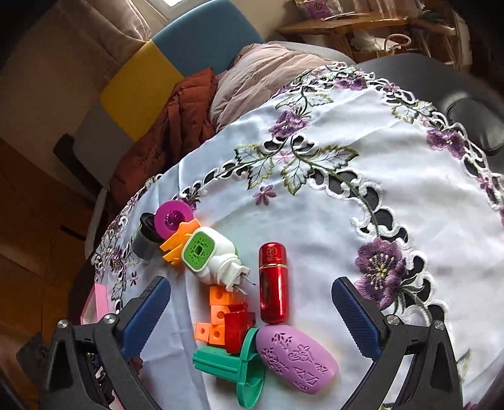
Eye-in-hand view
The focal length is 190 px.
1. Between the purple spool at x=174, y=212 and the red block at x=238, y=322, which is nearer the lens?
the red block
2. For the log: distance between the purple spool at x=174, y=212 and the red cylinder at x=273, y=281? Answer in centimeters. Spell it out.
seventeen centimetres
